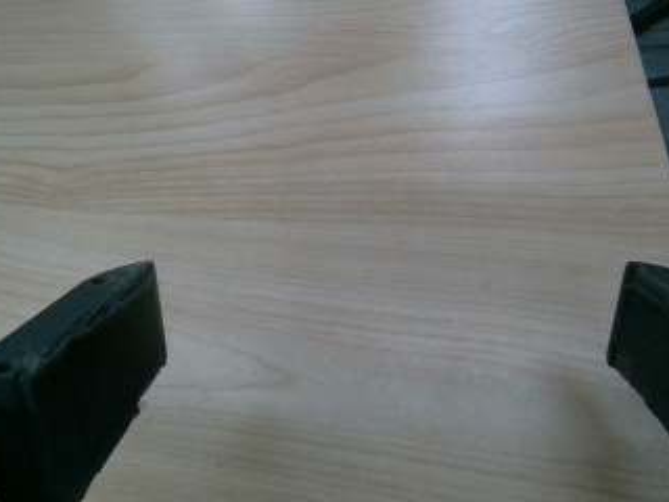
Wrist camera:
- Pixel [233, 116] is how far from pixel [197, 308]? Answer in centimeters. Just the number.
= 8.4
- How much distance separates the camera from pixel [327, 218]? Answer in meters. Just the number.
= 0.144
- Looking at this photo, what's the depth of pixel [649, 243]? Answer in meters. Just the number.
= 0.121
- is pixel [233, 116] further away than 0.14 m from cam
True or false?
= True
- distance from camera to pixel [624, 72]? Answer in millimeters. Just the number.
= 159
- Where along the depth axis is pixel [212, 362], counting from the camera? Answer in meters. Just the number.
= 0.123
